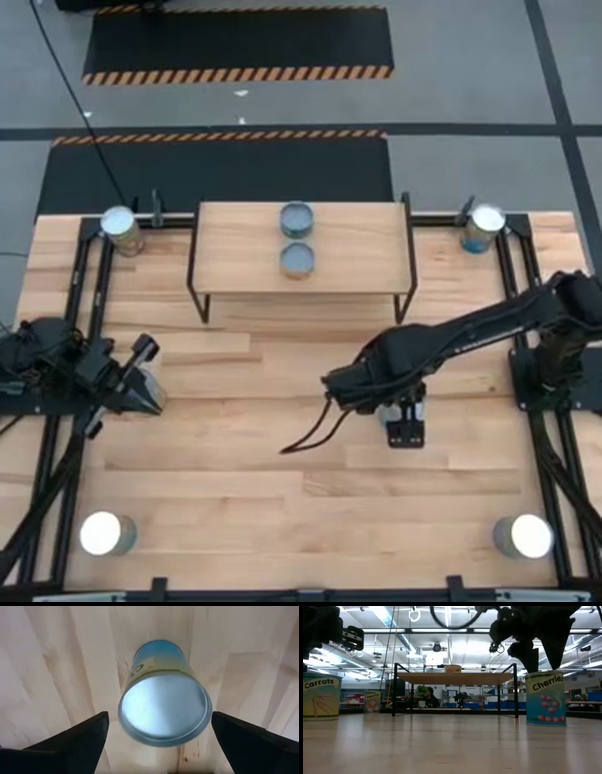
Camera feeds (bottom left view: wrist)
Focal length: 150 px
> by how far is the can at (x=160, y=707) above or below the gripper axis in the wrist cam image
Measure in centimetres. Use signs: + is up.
0.5
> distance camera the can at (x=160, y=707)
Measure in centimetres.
11.2
